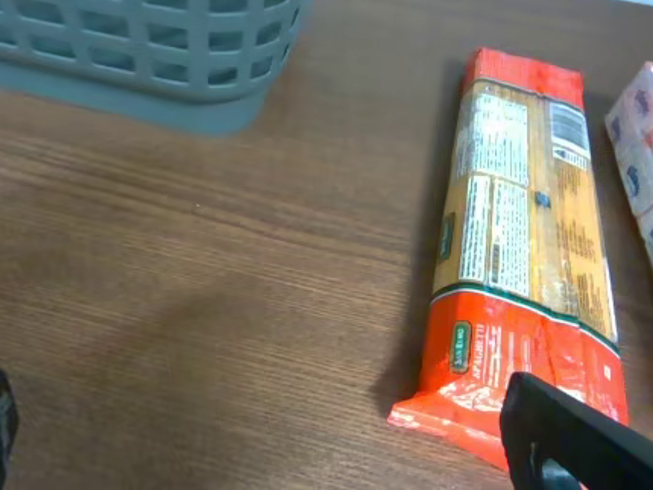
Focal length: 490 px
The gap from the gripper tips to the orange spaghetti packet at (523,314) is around 16.7 cm.
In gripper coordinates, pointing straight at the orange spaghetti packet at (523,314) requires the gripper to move down.
